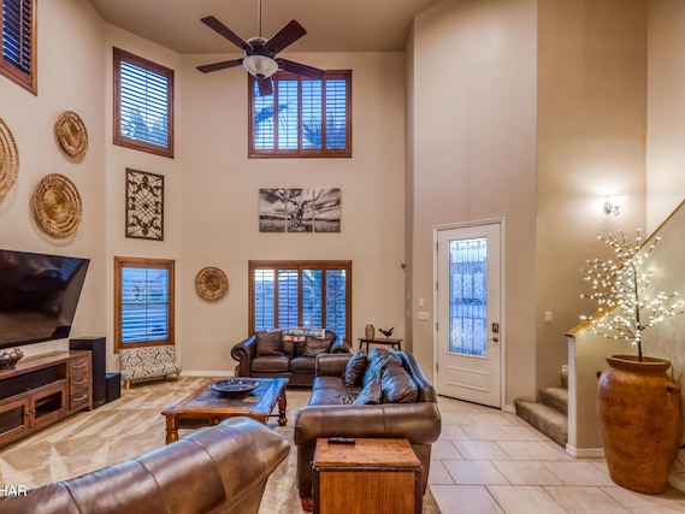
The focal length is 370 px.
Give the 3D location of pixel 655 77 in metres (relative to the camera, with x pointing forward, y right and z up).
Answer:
(4.63, 3.75, 2.16)

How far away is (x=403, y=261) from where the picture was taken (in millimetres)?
6634

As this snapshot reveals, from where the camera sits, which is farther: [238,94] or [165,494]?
[238,94]

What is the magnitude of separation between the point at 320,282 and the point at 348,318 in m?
0.81

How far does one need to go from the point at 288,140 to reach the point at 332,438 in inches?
219

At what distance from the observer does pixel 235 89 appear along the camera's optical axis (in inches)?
265

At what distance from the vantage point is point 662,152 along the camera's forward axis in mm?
4525

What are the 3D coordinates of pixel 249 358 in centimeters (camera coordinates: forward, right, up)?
(558, -142, -154)

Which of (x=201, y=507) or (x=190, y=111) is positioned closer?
(x=201, y=507)

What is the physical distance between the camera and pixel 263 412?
323 centimetres

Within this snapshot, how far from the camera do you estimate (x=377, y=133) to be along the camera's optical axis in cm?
679

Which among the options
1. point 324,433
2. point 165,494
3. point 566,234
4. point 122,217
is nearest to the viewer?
point 165,494

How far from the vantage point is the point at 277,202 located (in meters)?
6.69

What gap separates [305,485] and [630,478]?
2.57 metres

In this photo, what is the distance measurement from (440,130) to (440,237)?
5.15 feet

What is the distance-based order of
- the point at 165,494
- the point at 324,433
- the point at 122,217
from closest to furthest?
the point at 165,494 < the point at 324,433 < the point at 122,217

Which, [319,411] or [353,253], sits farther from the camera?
[353,253]

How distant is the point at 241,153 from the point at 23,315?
13.5 ft

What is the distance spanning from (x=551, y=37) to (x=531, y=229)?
93.0 inches

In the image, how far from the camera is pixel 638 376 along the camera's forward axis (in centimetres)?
305

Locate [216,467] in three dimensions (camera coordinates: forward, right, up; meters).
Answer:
(1.31, -0.45, -0.75)

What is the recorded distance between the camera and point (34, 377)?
3.81 m

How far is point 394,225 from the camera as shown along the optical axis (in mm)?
6748
